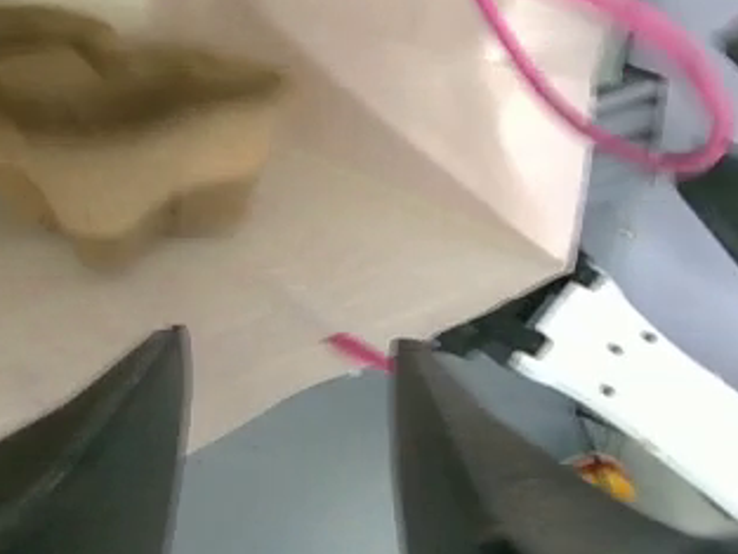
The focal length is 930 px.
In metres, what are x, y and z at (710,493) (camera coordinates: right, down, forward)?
(0.172, 0.109, 0.476)

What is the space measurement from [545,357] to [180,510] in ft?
0.861

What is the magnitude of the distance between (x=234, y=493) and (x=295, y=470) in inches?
2.01

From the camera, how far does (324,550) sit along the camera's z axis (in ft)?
2.347

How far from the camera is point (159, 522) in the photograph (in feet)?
0.403

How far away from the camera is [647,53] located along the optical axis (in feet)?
2.412

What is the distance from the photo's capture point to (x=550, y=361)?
0.487m

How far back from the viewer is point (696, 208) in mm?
170

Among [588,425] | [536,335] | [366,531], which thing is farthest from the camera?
[588,425]

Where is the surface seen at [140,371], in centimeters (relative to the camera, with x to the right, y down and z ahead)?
(-3.0, 1.2, 12.0)

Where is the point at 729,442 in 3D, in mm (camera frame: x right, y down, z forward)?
(182, 83, 477)

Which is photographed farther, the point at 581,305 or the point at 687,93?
the point at 687,93

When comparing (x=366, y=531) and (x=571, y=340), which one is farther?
(x=366, y=531)

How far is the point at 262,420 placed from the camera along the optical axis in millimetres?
613

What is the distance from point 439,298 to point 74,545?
174 mm

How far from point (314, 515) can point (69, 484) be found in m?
0.626

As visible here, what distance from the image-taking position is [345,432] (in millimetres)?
672

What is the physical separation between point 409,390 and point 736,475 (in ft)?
1.317

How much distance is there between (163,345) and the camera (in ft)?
0.442

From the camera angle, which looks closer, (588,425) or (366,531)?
(366,531)

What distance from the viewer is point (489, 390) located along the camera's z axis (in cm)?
77.1

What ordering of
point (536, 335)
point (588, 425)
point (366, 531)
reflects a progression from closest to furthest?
point (536, 335)
point (366, 531)
point (588, 425)
